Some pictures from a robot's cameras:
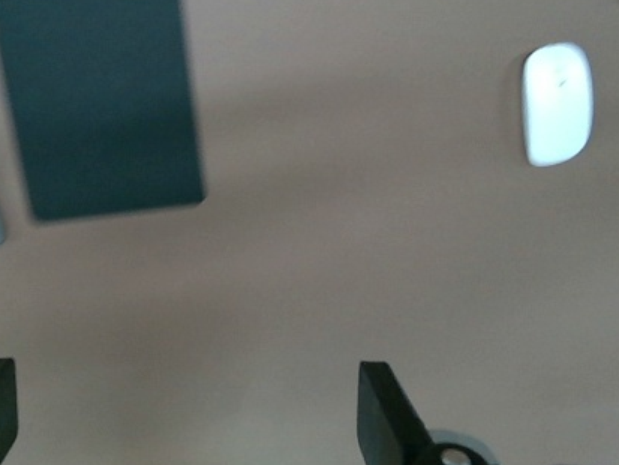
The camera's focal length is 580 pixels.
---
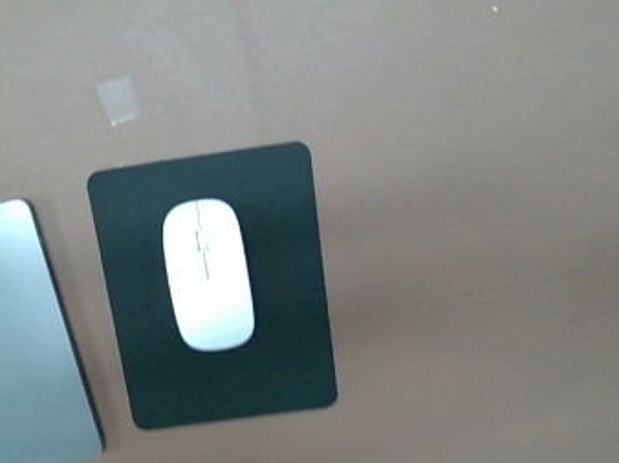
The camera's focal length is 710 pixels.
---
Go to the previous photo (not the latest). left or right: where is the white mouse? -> right
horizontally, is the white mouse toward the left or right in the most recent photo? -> left
